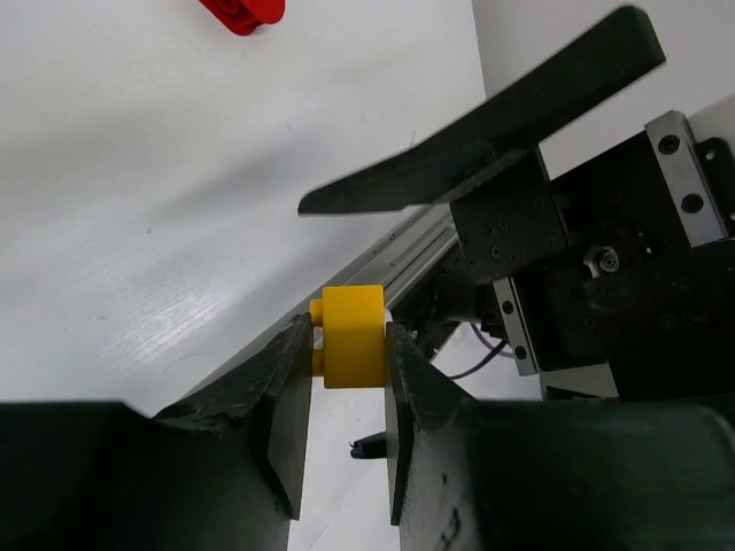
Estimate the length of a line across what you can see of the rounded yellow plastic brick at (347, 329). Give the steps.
Real size ≈ 3.3 cm
Opposite edges: (347, 286), (347, 387)
Size in pixels = 387 - 286 = 101 px
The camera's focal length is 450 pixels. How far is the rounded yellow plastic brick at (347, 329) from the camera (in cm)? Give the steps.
Distance from the camera = focal length · real size / size in pixels = 450 · 3.3 / 101 = 14.7 cm
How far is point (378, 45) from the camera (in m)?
0.453
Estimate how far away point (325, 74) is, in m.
0.396
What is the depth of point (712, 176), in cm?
13.7
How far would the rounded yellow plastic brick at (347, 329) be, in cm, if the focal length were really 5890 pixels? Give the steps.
Distance from the camera = focal length · real size / size in pixels = 5890 · 3.3 / 101 = 192.4 cm
